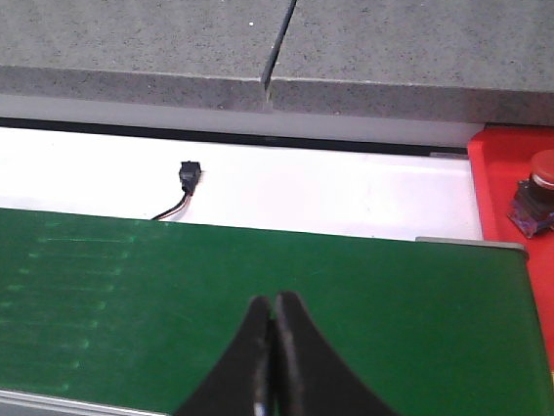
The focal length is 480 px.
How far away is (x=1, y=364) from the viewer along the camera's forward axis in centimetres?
31.6

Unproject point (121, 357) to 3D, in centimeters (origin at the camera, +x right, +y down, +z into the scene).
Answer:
(-10.1, 9.7, 31.5)

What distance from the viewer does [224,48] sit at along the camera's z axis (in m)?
0.514

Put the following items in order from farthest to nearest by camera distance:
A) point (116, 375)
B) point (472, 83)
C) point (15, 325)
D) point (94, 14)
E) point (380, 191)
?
point (94, 14)
point (380, 191)
point (472, 83)
point (15, 325)
point (116, 375)

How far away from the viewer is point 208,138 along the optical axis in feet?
1.849

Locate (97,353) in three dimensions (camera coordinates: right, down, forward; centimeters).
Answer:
(-11.8, 9.5, 31.8)

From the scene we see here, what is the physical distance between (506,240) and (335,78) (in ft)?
0.709

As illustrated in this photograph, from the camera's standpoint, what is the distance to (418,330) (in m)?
0.317

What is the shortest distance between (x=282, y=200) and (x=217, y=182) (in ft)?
0.249

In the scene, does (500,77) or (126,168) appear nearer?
(500,77)

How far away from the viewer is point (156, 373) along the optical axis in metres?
0.307

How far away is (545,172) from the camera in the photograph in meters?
0.393

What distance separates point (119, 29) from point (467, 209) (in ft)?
1.406

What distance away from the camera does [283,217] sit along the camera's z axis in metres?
0.478

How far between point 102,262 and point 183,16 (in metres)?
0.335

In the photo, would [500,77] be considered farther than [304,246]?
Yes

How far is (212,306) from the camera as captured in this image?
0.336 m

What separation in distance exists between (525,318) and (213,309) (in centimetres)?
20.6

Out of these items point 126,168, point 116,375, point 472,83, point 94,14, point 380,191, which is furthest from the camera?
point 94,14

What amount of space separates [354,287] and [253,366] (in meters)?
0.267

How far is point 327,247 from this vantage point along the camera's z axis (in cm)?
36.2

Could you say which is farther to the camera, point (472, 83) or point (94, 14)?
point (94, 14)

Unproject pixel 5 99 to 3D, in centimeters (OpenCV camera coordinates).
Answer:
(-32.7, -13.0, 57.7)
